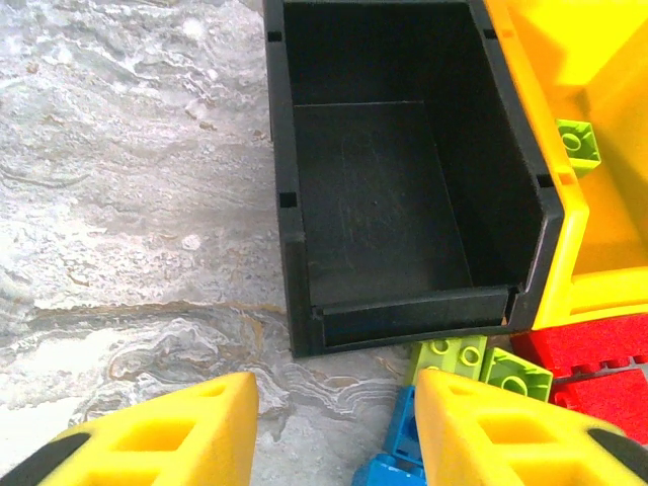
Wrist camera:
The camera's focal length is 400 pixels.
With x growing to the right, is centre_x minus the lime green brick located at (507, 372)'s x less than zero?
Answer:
yes
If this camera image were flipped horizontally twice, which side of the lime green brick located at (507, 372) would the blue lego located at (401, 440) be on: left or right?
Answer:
left
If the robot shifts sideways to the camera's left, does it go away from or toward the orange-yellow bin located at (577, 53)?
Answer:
away from
